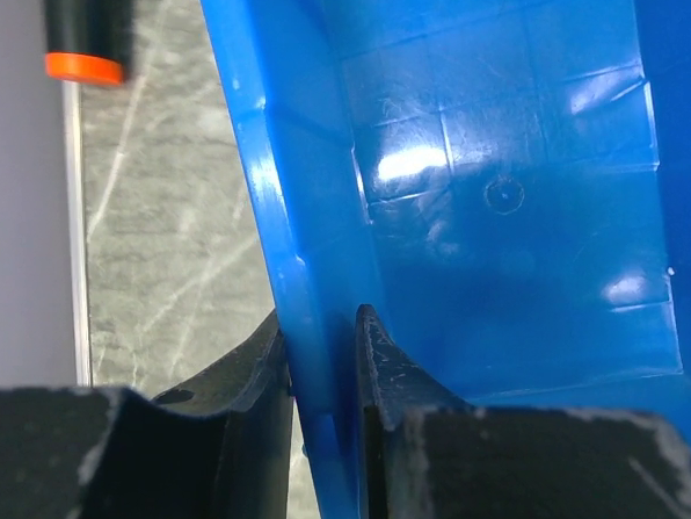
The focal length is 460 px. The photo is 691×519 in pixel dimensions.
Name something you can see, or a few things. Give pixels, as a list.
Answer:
- orange band [85,69]

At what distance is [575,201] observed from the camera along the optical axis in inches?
8.03

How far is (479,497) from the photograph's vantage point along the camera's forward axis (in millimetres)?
31

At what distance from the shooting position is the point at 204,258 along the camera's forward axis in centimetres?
24.8

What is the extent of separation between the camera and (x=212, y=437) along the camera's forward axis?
2.25 inches

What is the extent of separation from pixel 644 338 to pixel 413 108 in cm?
15.2

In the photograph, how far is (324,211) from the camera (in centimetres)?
15.2

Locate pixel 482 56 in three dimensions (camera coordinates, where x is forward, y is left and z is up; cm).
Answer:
(20.0, -6.1, 9.0)

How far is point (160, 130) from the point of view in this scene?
9.55 inches

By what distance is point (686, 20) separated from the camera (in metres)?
0.167

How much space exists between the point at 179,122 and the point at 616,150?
21.3 cm

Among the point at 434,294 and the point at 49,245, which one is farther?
the point at 49,245

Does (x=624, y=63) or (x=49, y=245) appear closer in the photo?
(x=624, y=63)

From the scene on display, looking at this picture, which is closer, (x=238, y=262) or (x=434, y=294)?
(x=434, y=294)

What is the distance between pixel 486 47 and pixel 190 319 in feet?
0.671

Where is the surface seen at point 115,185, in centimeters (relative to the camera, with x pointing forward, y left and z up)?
(25.3, 12.9, 4.2)

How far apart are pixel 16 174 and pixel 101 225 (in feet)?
0.174

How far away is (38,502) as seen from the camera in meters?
0.031
